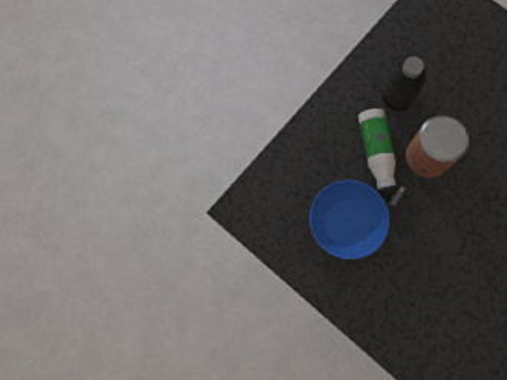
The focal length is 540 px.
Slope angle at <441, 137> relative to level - 0 deg
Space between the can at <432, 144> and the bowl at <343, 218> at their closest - 0.080 m
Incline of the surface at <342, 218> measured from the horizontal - 0 deg
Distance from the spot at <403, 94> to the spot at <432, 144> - 0.106 m
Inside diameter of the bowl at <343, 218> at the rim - 0.122 m
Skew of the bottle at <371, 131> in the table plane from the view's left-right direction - 82 deg
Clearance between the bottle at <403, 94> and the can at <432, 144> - 0.054 m
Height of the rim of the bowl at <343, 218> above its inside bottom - 0.037 m
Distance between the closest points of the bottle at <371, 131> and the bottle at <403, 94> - 0.020 m
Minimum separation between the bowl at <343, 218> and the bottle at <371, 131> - 0.012 m
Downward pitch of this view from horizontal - 77 deg
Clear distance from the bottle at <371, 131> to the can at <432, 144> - 0.024 m
